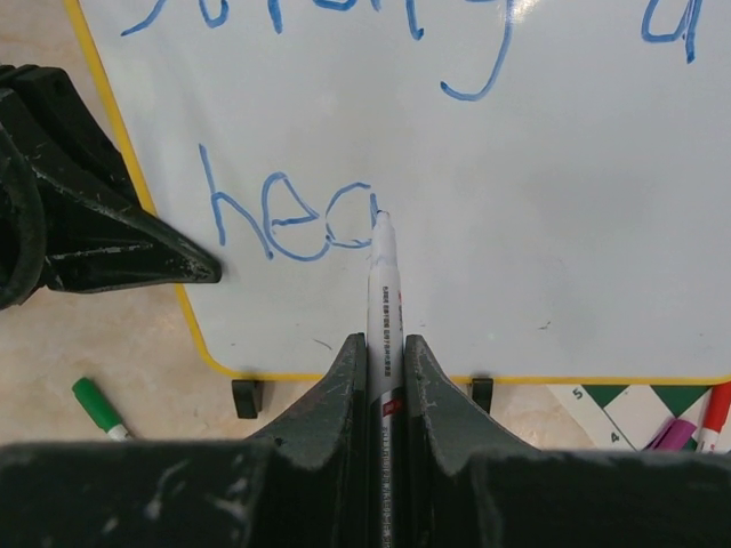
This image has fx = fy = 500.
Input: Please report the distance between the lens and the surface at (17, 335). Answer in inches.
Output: 14.6 in.
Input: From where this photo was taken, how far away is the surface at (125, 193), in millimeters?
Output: 261 mm.
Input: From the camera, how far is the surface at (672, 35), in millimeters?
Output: 187 mm.
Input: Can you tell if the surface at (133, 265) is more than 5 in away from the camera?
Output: Yep.
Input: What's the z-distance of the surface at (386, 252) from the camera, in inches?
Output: 6.2 in.
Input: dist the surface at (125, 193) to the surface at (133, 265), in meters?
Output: 0.037 m.
